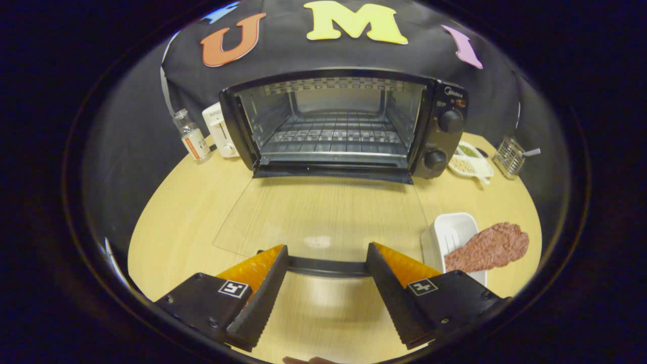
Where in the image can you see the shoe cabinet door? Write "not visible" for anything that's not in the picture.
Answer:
not visible
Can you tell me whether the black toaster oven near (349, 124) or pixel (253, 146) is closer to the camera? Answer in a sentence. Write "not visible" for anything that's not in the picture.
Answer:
In this photo, of the black toaster oven near (349, 124) and pixel (253, 146), the one closer to the camera is pixel (253, 146).
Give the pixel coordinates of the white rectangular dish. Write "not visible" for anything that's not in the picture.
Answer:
(452, 230)
